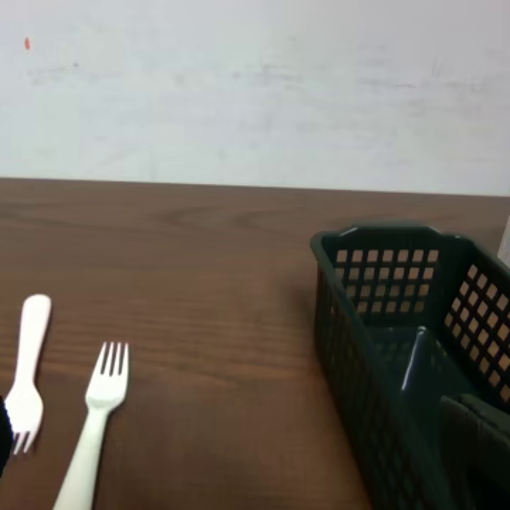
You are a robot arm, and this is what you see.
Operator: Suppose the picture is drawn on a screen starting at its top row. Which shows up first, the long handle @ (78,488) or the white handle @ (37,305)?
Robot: the white handle
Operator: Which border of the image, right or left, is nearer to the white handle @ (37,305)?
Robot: left
